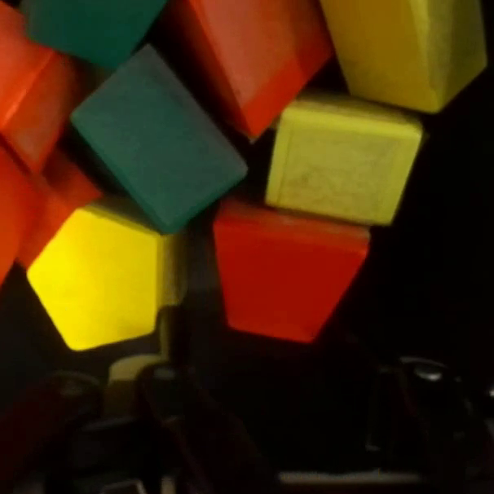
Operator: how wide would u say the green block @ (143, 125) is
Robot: 2.6 cm
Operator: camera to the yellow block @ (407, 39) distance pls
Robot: 12.9 cm
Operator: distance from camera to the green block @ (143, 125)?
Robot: 14.3 cm
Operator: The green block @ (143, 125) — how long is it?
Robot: 3.8 cm
